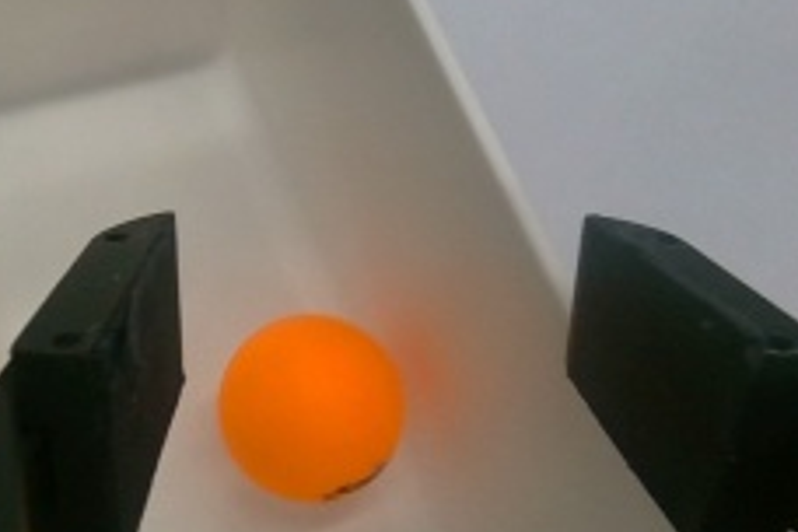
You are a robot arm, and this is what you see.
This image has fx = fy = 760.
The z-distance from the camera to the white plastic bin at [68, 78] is 21.0 cm.
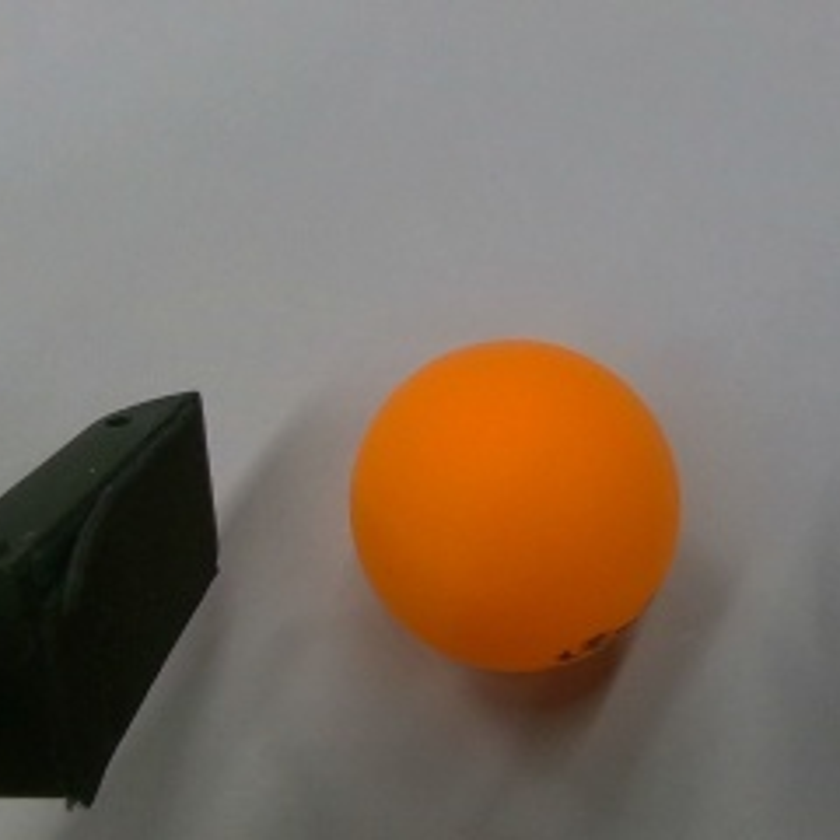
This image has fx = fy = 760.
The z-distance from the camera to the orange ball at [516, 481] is 7.9 cm.
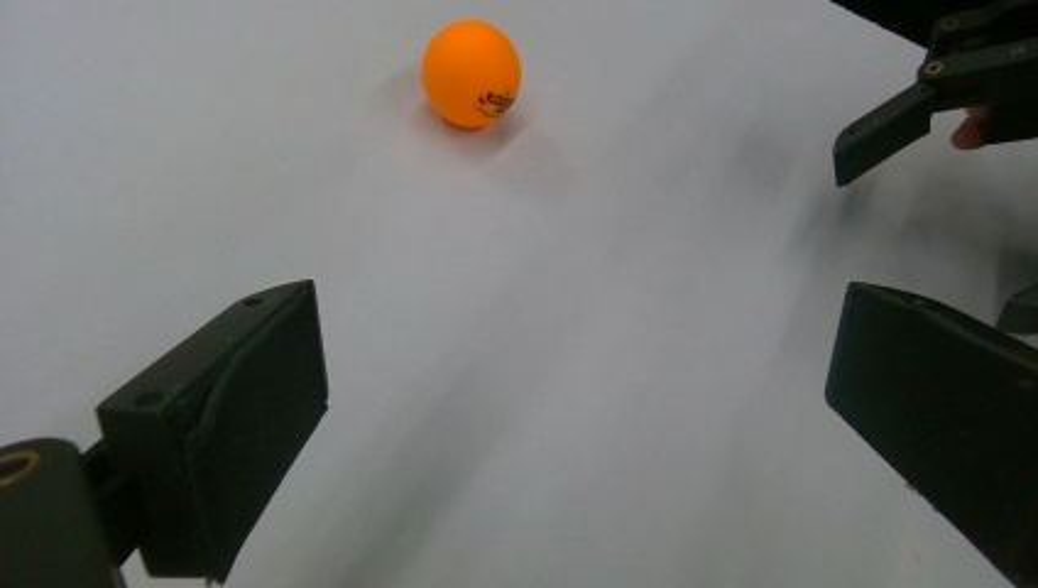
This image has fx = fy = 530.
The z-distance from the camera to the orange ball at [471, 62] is 19.8 cm.
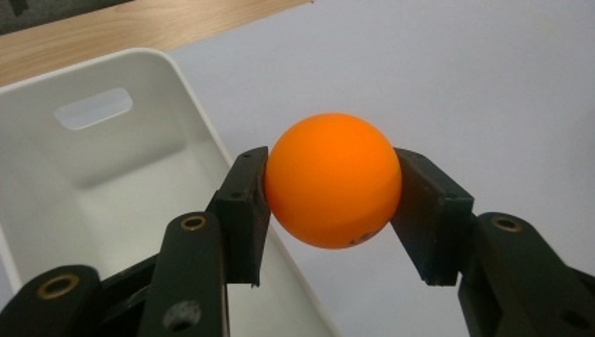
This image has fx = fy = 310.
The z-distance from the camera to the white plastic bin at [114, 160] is 21.9 cm.
